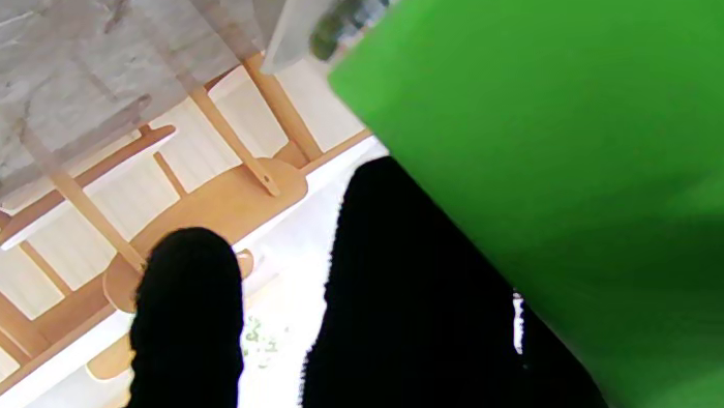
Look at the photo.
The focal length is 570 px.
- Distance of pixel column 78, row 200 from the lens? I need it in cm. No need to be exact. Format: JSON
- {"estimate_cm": 49}
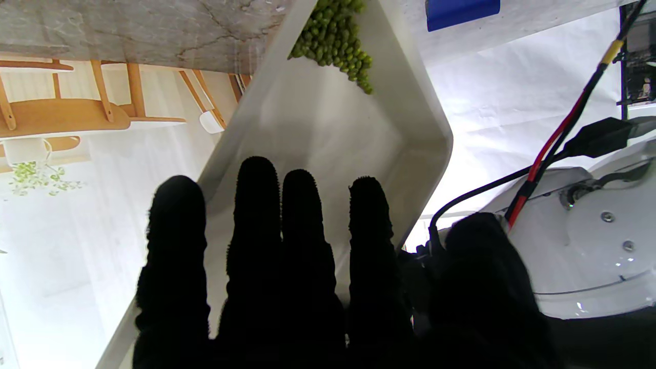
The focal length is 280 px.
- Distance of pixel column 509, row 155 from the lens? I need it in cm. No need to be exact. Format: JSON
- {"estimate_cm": 153}
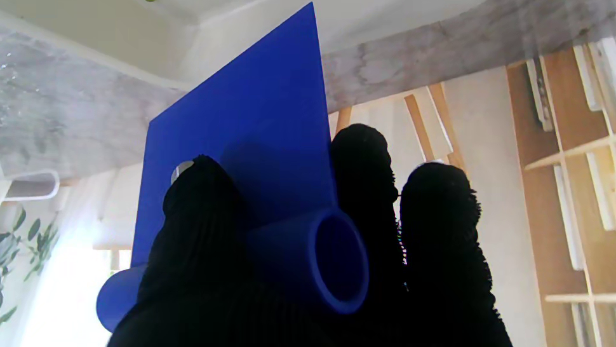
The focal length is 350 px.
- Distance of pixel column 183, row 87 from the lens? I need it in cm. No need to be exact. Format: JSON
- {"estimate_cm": 25}
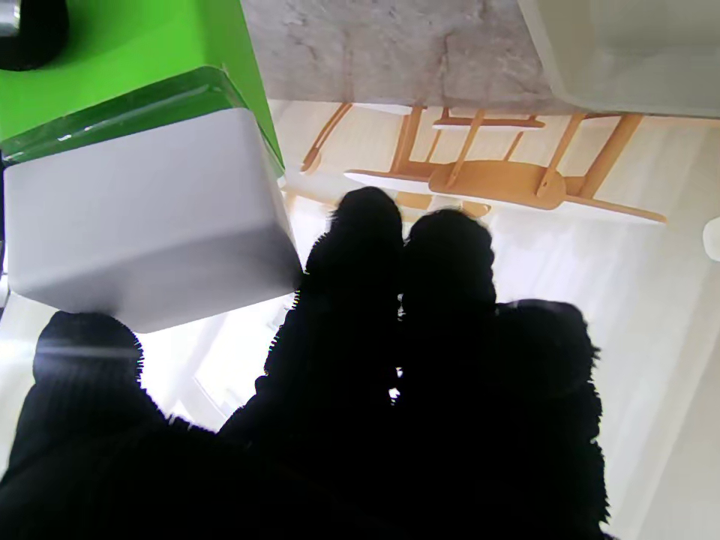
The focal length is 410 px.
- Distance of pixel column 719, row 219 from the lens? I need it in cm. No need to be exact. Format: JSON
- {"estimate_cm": 37}
